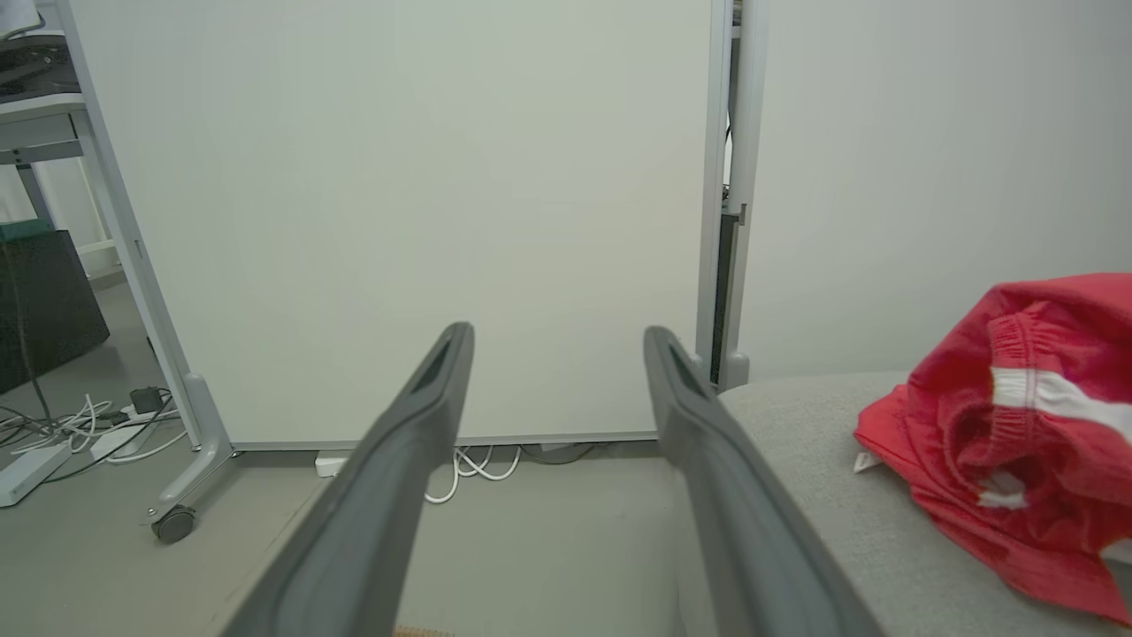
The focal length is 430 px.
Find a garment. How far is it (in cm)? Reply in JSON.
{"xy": [1000, 432], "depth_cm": 21.2}
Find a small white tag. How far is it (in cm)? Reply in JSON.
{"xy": [867, 461], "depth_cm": 32.5}
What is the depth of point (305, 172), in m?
0.670
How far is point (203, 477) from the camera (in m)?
0.805
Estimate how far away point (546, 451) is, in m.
0.898
